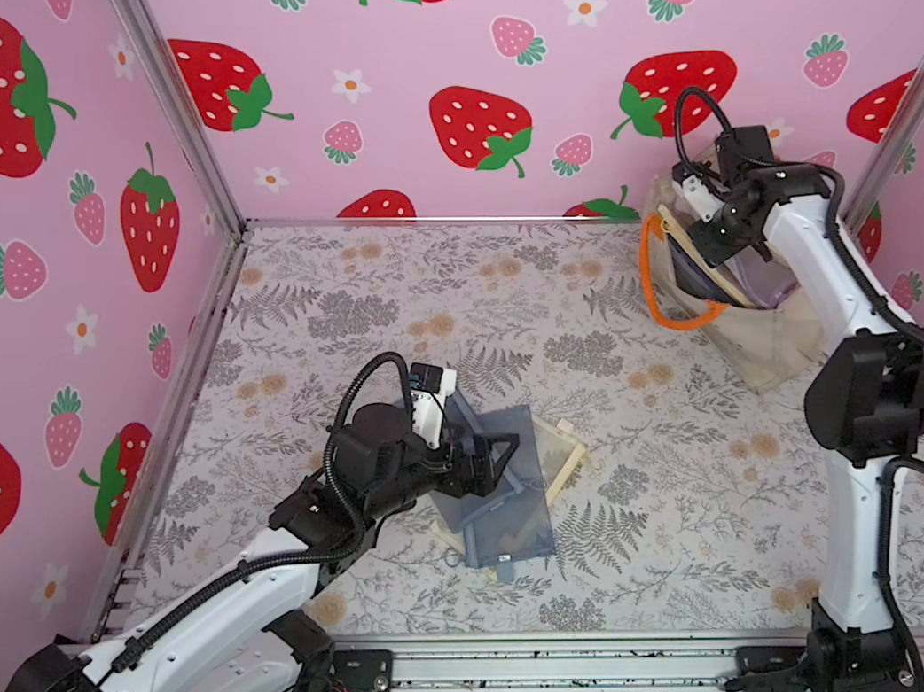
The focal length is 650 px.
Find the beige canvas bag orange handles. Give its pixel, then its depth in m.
(785, 341), 0.913 m
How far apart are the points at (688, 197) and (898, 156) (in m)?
0.489
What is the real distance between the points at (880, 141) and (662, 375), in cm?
58.1
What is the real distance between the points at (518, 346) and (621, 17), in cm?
53.4
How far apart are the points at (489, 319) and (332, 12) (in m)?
0.535
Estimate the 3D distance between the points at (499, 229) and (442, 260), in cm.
13.3
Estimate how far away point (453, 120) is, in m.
1.112
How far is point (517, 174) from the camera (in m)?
1.198
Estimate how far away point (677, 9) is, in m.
0.959
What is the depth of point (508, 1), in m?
0.956
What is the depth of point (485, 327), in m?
1.087
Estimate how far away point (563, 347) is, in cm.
105.9
